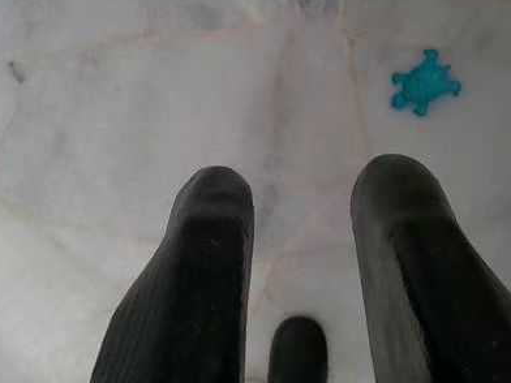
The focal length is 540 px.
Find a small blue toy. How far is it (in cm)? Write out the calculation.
Location: (426, 81)
Edges: (395, 107), (450, 65)
Size in pixels = sqrt((450 - 395)^2 + (107 - 65)^2) = 69 px
Actual size: about 9.1 cm
Distance = focal length * actual size / size in pixels = 540 * 9.1 / 69 = 71.2 cm
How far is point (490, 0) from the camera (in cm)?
72.7
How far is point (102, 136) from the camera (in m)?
0.673
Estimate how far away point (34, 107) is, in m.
0.675
